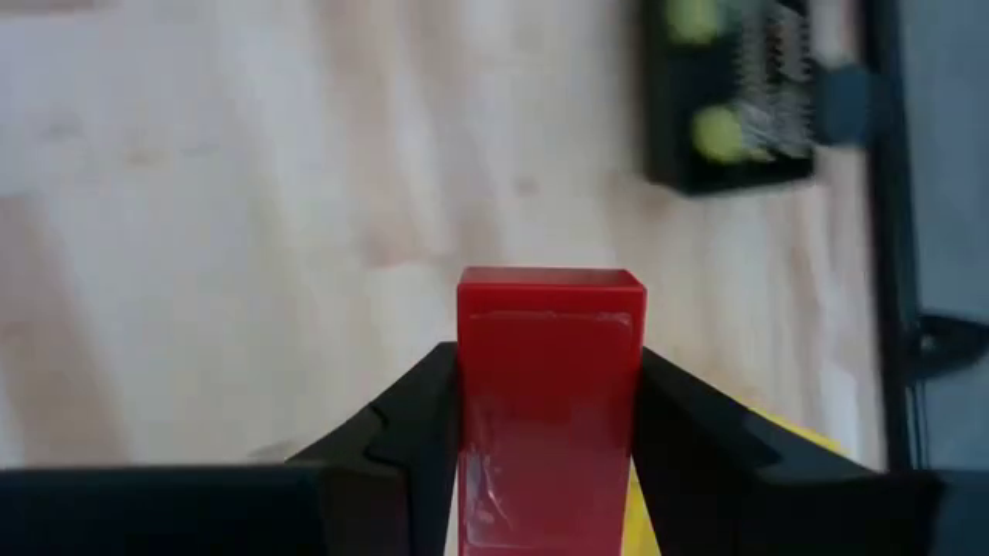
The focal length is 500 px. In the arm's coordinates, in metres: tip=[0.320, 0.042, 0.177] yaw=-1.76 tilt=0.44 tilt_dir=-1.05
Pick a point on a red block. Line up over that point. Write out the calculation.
Red block: pixel (547, 318)
Where the gripper would land: (543, 367)
Offset right in the image ≈ -0.008 m
Offset up in the image ≈ 0.014 m
Image right, in the arm's axes = (cos(yaw), sin(yaw)) = (cos(-1.76), sin(-1.76)) = (-0.188, -0.982)
Image up, in the arm's axes = (-sin(yaw), cos(yaw)) = (0.982, -0.188)
Move = offset right × image right + offset up × image up = -0.008 × (-0.188, -0.982) + 0.014 × (0.982, -0.188) = (0.015, 0.005) m
New position = tip + move = (0.320, 0.042) + (0.015, 0.005) = (0.335, 0.047) m
Length of the move = √(0.015² + 0.005²) = 0.016 m
Lined up to begin with (within 0.02 m)? 0.016 < 0.02, so yes
